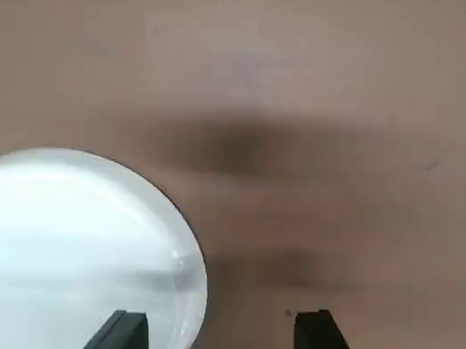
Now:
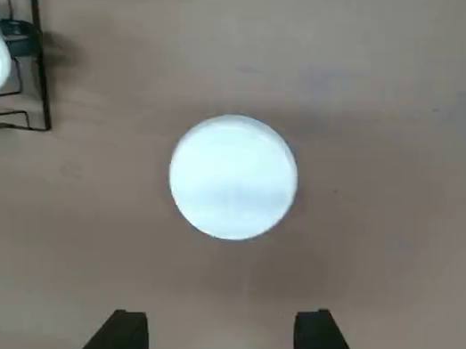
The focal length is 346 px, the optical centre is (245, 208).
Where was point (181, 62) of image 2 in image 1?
out of view
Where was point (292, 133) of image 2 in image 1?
[193, 192]
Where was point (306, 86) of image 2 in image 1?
[223, 93]
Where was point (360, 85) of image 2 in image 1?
[342, 99]
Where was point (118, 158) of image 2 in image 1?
out of view
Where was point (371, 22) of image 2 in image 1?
out of view
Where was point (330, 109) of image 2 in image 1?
[274, 146]
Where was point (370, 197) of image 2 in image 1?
[354, 327]
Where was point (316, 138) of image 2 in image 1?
[245, 206]
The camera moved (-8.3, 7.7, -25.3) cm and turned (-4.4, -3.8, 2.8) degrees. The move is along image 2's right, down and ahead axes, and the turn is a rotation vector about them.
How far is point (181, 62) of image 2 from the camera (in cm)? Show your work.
Match in image 1: out of view, so can't triangulate
Depth by eye ~ 44.4 cm
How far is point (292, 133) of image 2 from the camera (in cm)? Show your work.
Match in image 1: (193, 192)
Lens distortion: small
Without the rotation = (193, 192) rotated by (4.4, 3.8, -2.8) degrees = (215, 167)
Shift in x = 215 - 292 = -77 px
Pixels from centre = 215 - 245 = -30 px
Depth = (focal length * move right - pixels from centre * move ahead) / shift = (346 * (-8.3) - (-30) * (-25.3)) / (-77) = (-2871.8 - 759) / (-77) = -3630.8 / (-77) = 47.2 cm
